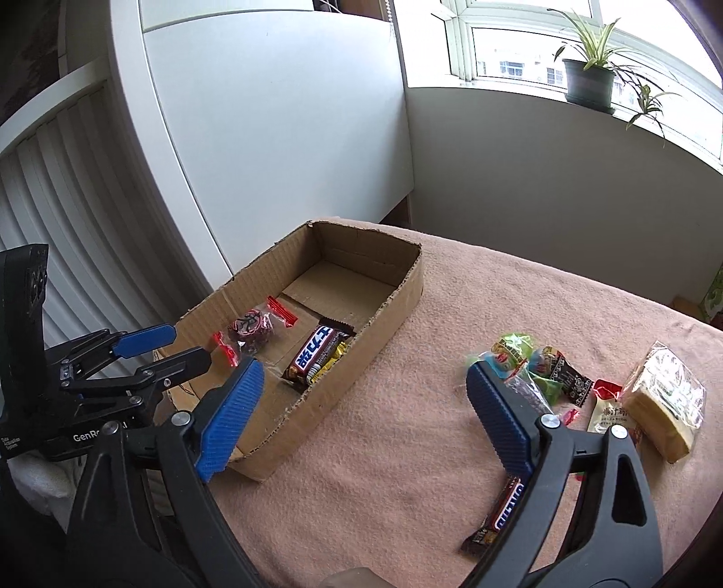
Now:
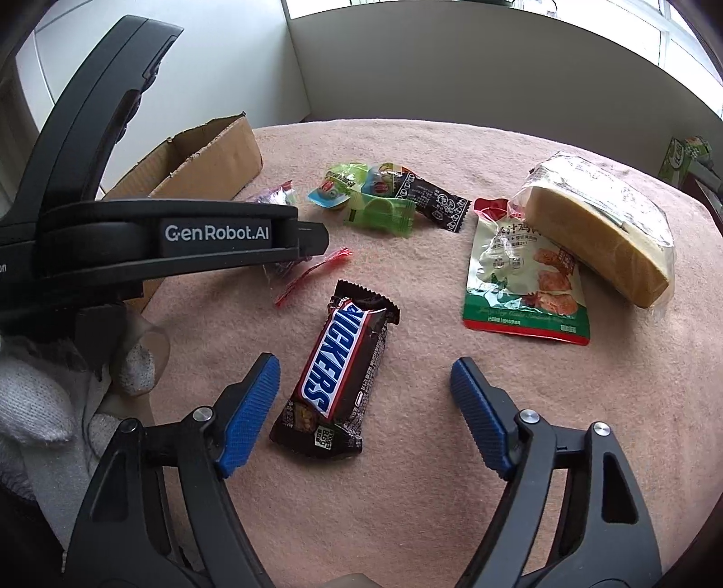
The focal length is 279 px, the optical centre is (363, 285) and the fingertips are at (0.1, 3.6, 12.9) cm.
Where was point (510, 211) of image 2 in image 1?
[616, 397]
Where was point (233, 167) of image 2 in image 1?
[407, 303]
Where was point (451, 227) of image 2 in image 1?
[578, 402]
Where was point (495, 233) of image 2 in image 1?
[603, 411]
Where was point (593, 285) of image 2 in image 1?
[647, 446]
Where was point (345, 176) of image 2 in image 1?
[515, 349]
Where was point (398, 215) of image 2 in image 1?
[550, 393]
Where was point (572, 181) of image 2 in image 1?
[658, 380]
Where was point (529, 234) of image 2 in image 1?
[623, 417]
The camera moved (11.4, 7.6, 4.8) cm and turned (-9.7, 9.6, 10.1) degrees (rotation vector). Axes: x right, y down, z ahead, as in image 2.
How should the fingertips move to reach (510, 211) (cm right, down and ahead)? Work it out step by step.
In image 1: (616, 397)
Lens distortion: too large to triangulate
Estimated depth ≈ 15.4 cm
Right of the camera ≈ 9.3 cm
Down from the camera ≈ -4.7 cm
From the fingertips = (right, down, depth) − fingertips = (9.3, -4.7, 15.4) − (0.1, 3.6, 12.9) = (9.2, -8.3, 2.5) cm
Between the fingers? no
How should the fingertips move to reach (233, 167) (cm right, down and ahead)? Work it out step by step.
In image 1: (407, 303)
Lens distortion: too large to triangulate
Estimated depth ≈ 21.8 cm
Right of the camera ≈ -11.8 cm
Down from the camera ≈ -10.8 cm
From the fingertips = (right, down, depth) − fingertips = (-11.8, -10.8, 21.8) − (0.1, 3.6, 12.9) = (-11.9, -14.4, 8.9) cm
Between the fingers? no
